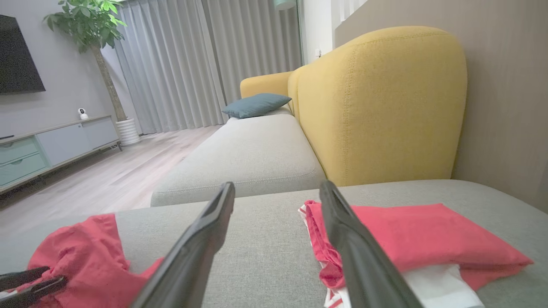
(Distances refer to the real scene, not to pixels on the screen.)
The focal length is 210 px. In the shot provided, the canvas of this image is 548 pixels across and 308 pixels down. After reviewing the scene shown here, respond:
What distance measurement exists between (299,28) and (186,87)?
6.794 ft

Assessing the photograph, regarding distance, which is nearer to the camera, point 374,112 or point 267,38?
point 374,112

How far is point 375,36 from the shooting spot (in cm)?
45.9

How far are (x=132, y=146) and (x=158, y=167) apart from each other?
146.7 centimetres

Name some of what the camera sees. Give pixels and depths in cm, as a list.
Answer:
- yellow backrest (376,103): 46.8 cm
- garment (81,252): 21.5 cm

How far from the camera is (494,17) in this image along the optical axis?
0.40 metres

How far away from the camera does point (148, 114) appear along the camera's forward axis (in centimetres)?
374.0

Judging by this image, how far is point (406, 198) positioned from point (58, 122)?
3.43m

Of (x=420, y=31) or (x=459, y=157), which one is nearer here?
(x=420, y=31)

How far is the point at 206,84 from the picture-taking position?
354.8 centimetres

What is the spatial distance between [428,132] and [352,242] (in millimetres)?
545

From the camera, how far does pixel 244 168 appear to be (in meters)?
0.66

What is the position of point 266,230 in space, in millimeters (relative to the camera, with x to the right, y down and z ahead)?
(-11, 91, 322)

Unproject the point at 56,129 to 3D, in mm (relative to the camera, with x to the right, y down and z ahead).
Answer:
(-2141, -407, 1981)

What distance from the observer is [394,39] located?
44.1 cm

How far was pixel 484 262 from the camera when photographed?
20.1 centimetres

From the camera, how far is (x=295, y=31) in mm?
3252

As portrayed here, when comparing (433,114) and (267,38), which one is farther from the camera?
(267,38)
